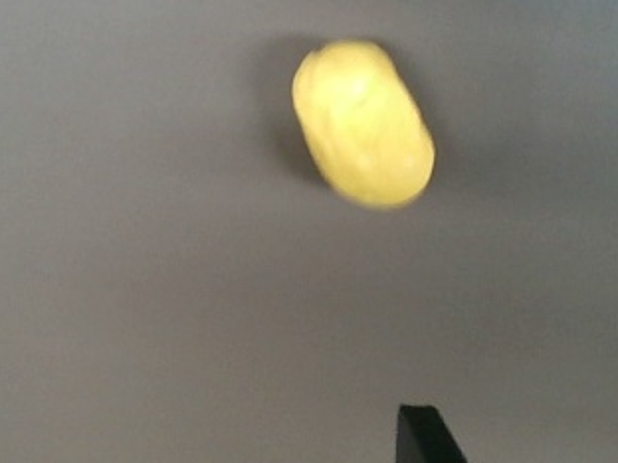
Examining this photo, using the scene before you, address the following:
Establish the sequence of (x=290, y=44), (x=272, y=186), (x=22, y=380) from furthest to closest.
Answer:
(x=22, y=380) > (x=272, y=186) > (x=290, y=44)

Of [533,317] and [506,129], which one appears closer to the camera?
[506,129]

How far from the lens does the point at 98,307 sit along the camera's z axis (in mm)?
447

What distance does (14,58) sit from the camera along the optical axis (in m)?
0.389

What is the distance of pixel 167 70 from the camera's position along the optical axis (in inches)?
15.66

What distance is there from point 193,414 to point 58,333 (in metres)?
0.097

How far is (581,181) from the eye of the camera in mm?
436

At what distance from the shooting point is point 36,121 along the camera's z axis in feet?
1.322

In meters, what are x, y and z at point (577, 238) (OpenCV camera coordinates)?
(0.148, 0.003, 0.449)

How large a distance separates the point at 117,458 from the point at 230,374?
0.094m

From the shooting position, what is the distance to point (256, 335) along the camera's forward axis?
46.0 cm

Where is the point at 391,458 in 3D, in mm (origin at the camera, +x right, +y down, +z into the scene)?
(49, 140, 497)

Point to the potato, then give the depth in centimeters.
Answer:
(367, 119), 35.2 centimeters

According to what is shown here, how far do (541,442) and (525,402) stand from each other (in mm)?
31

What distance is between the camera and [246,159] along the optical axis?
0.420 m

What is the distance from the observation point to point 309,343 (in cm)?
46.4

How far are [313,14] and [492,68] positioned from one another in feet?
0.321

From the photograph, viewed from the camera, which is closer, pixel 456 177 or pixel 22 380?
pixel 456 177
